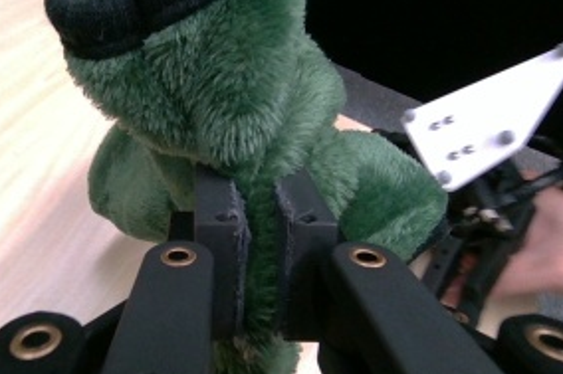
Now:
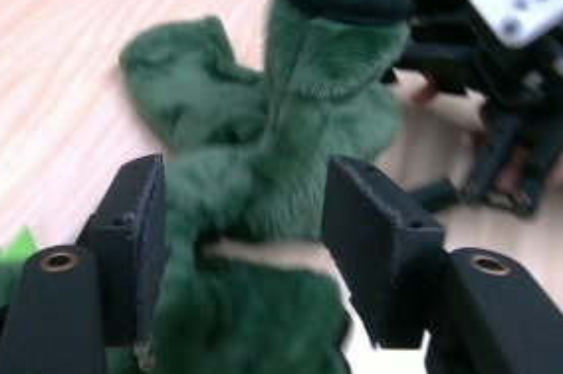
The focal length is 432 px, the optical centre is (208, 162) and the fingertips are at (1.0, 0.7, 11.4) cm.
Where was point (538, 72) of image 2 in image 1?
[473, 207]
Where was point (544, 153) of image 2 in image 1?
[479, 282]
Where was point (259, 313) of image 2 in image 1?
out of view
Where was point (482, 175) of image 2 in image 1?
[434, 285]
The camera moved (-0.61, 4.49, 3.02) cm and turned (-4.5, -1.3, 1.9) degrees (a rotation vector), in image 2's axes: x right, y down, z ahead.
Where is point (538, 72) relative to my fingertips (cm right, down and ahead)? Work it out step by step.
Same point in image 1: (473, 207)
Lens distortion: small
Corrected for the turn = (473, 207) rotated by (4.5, 1.3, -1.9) degrees = (486, 164)
Parallax in y = 164 - 72 = 92 px
Pixels from centre = 164 - 162 = 2 px
Depth = (focal length × move down - pixels from centre × move ahead) / parallax = (432 × 4.49 - 2 × 3.02) / 92 = (1939.68 - 6.04) / 92 = 1933.64 / 92 = 21.0 cm
Right of the camera ≈ 16.2 cm
Down from the camera ≈ -4.5 cm
From the fingertips = (right, down, depth) - fingertips = (16.2, -4.5, 21.0) - (1.0, 0.7, 11.4) = (15.2, -5.2, 9.6) cm
Would closing now pinch that exact spot? no
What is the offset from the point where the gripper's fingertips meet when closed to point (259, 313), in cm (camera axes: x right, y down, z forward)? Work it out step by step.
Same point in image 1: out of view, so can't triangulate
Depth ≈ 17.7 cm
Right of the camera = (x - centre x) × depth / focal length = (259 - 208) × 17.7 / 432 = 2.1 cm
Down from the camera = (y - centre y) × depth / focal length = (313 - 162) × 17.7 / 432 = 6.2 cm
From the fingertips = (right, down, depth) - fingertips = (2.1, 6.2, 17.7) - (1.0, 0.7, 11.4) = (1.1, 5.5, 6.3) cm
Would closing now pinch that exact spot? no
